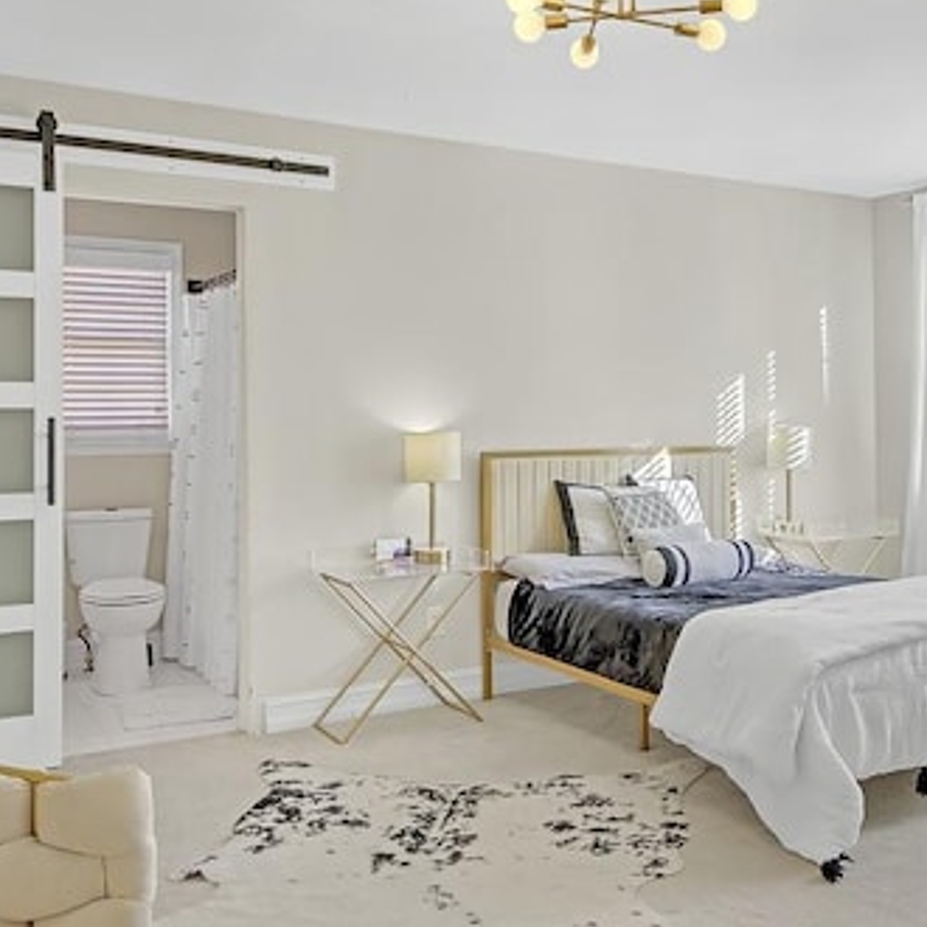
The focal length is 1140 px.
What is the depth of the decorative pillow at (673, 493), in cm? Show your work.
Edge pixels: (630, 476), (705, 524)
Actual size ≈ 42.7 cm
Size in pixels = sqrt((705 - 630)^2 + (524 - 476)^2) = 89 px
Depth = focal length * actual size / size in pixels = 1140 * 42.7 / 89 = 546.9 cm
